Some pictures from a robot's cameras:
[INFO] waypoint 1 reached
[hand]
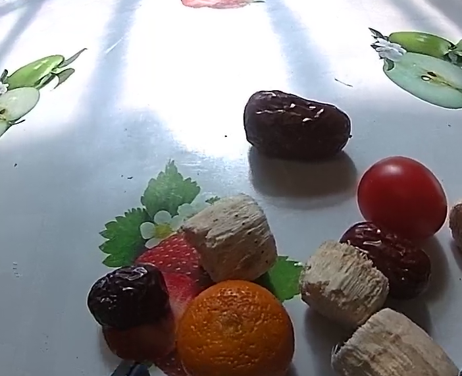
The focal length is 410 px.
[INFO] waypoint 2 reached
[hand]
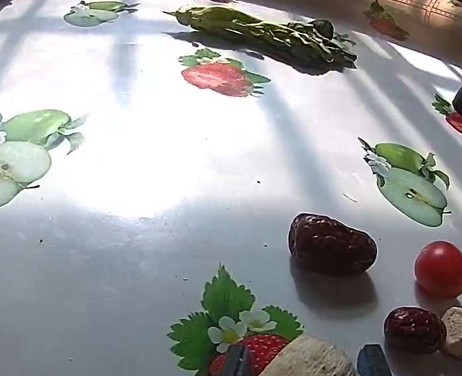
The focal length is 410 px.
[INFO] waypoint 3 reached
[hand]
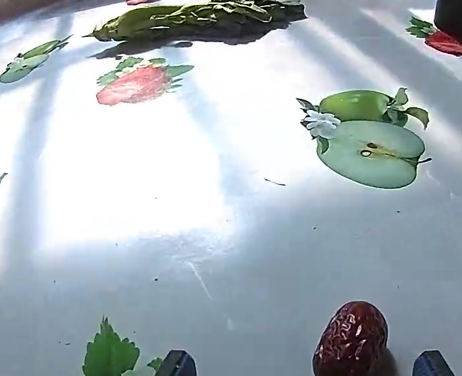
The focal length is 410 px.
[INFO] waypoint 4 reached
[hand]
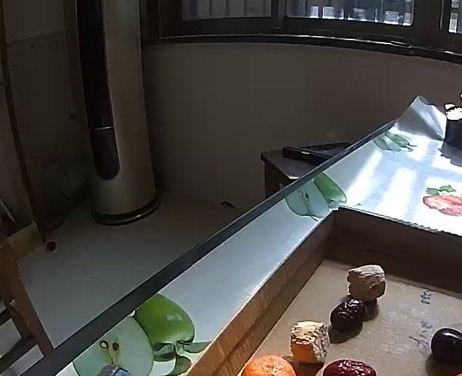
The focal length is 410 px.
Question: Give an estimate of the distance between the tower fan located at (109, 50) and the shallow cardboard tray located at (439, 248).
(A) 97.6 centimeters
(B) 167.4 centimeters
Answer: (B)

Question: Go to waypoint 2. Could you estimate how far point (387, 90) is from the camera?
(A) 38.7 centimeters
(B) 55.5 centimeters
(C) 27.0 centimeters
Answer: (A)

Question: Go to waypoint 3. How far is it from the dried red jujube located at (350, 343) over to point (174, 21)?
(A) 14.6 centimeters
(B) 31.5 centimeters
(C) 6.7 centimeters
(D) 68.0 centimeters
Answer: (B)

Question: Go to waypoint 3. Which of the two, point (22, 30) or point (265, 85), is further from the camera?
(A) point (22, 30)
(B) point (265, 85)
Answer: (A)

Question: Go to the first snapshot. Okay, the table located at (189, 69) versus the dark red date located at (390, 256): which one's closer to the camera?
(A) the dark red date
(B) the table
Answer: (A)

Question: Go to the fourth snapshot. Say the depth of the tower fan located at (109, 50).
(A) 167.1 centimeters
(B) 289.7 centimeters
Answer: (A)

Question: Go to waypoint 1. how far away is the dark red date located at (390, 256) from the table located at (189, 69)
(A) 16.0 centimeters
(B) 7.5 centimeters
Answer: (A)

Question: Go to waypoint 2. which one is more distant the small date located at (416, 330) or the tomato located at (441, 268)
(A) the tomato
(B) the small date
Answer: (A)

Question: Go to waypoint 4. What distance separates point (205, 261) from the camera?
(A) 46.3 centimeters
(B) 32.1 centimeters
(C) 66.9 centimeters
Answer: (B)

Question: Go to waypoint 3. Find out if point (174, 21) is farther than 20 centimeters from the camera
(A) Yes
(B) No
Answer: (A)

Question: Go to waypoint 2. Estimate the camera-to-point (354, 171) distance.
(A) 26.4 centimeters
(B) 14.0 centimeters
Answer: (A)

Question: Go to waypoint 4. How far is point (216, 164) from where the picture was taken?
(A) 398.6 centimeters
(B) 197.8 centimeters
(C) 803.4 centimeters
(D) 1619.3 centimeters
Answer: (B)

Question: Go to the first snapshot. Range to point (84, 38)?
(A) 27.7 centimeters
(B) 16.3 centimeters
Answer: (A)

